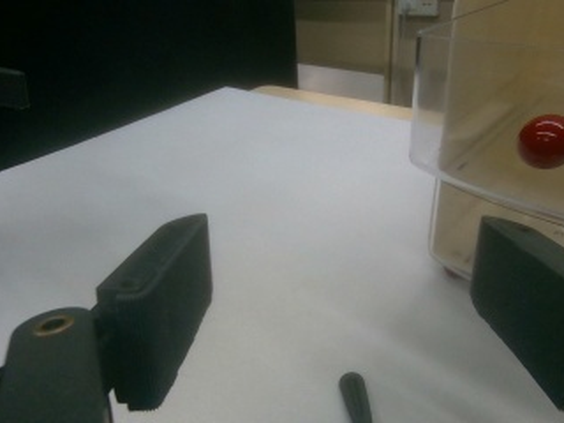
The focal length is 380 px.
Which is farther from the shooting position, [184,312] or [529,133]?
[529,133]

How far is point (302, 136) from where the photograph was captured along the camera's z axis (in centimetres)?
48.5

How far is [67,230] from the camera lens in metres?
0.370

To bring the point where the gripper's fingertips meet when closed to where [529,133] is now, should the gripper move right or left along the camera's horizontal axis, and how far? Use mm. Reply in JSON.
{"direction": "right", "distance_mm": 64}

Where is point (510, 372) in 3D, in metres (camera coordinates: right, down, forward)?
(0.125, 0.089, 0.201)

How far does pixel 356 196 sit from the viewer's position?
360mm

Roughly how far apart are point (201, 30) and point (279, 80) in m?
0.428

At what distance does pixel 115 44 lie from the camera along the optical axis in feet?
2.323

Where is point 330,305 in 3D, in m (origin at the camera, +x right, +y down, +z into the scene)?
(0.033, 0.063, 0.255)

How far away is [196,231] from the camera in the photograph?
0.086 m

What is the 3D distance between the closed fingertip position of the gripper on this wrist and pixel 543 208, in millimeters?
83

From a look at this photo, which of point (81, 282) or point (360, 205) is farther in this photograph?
point (360, 205)

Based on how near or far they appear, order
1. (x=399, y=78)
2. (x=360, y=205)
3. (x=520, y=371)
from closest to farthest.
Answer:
(x=520, y=371) < (x=360, y=205) < (x=399, y=78)

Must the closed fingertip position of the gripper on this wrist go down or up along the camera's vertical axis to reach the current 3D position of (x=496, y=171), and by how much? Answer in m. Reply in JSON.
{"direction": "up", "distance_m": 0.024}

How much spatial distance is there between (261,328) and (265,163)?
0.230m

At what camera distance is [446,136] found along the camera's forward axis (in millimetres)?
159

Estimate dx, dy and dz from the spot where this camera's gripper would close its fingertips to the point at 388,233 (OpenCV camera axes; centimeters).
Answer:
(7.2, 0.9, 19.8)

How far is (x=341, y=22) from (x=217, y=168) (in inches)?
62.97

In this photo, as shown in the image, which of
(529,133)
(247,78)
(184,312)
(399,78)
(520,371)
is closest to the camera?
(184,312)

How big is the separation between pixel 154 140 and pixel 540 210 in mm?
485

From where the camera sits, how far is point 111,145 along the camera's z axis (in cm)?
52.8

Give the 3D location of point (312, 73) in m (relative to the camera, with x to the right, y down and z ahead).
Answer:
(0.196, -0.865, 2.382)

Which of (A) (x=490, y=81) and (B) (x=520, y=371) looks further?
(B) (x=520, y=371)

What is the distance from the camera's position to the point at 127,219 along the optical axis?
0.371 metres

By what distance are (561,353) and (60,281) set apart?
33.1 cm

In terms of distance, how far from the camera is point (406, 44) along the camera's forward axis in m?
1.614

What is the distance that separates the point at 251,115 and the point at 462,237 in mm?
409
